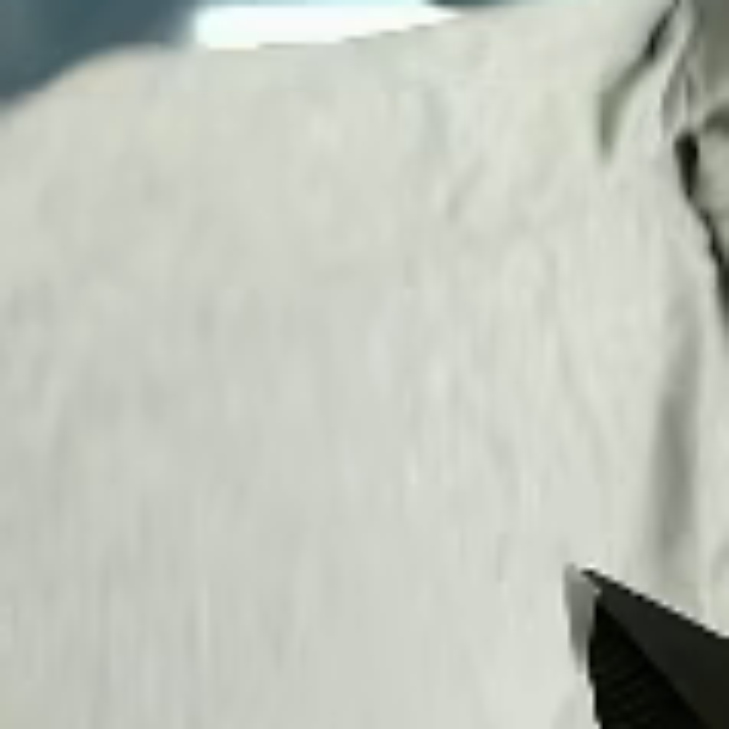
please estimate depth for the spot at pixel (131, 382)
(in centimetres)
37.9

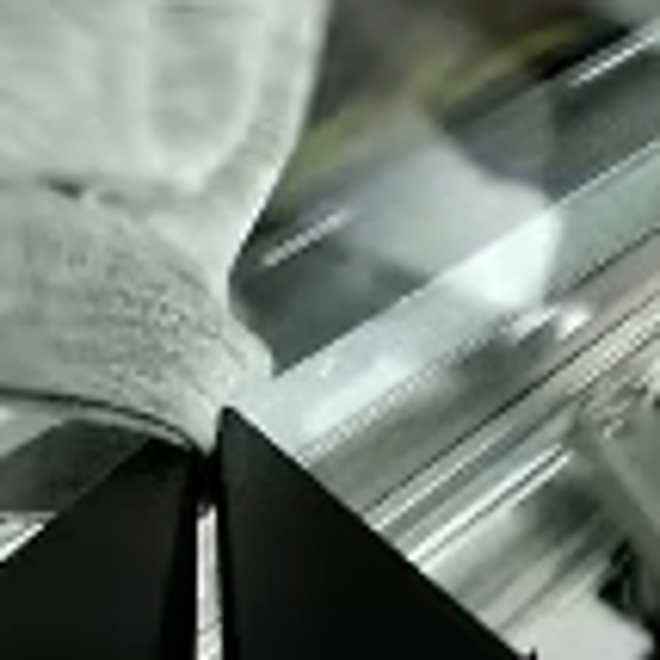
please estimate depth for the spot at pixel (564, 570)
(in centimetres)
60.7

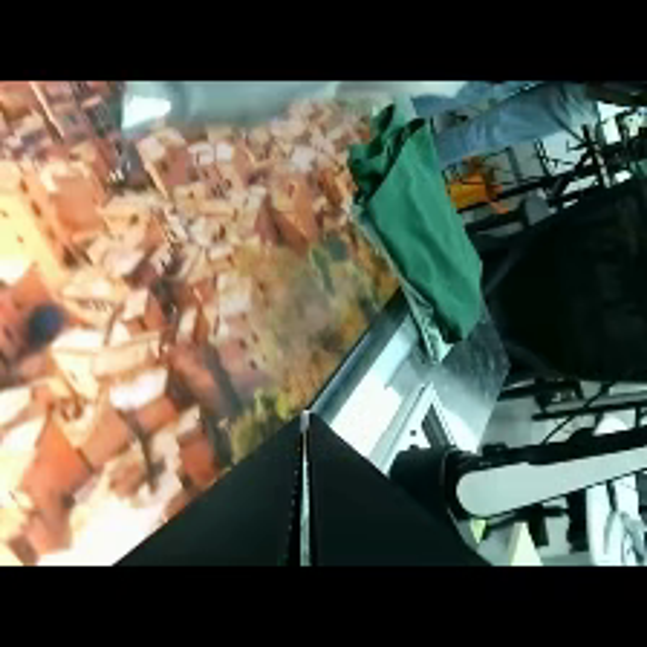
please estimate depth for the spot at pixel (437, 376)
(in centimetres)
105.6

